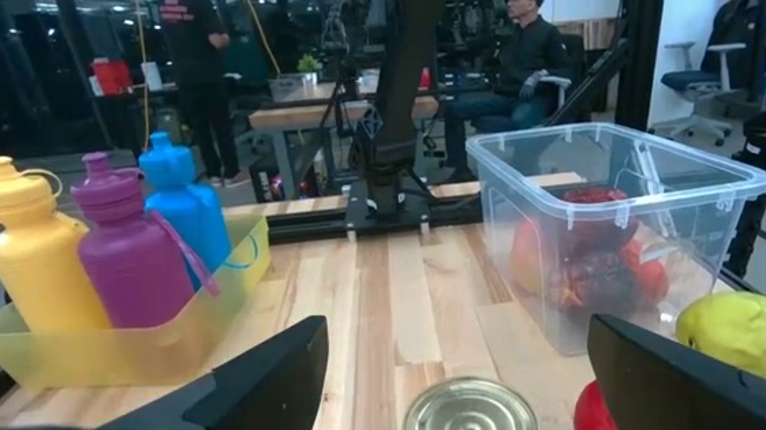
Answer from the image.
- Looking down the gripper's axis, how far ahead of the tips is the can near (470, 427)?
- Around 128 mm forward.
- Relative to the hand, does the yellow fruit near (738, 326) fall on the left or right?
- From what I can see, right.
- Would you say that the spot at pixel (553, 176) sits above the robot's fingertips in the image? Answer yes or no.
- Yes.
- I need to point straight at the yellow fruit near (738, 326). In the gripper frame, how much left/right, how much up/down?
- Move the gripper 216 mm to the right and 106 mm down.
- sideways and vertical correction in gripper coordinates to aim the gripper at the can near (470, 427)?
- In the end effector's frame, pointing the fingers straight at the can near (470, 427) calls for a shift of 17 mm to the right and 146 mm down.
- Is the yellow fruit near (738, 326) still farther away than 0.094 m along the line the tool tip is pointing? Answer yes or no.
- yes
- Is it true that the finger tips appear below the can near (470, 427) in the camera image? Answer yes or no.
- No.
